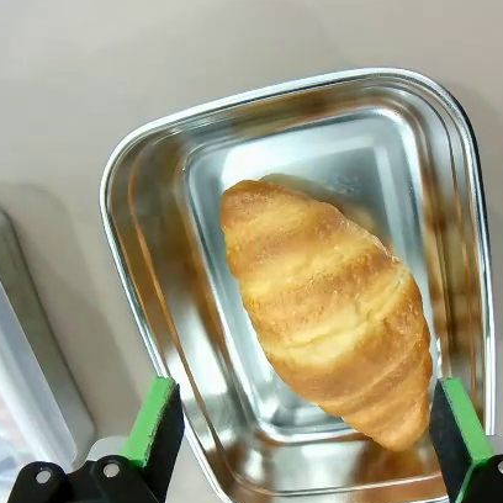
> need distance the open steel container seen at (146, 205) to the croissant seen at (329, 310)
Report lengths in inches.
3.2
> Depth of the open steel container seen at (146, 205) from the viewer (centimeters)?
16.4
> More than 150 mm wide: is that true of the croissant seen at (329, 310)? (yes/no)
No
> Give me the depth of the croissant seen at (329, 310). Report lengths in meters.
0.159
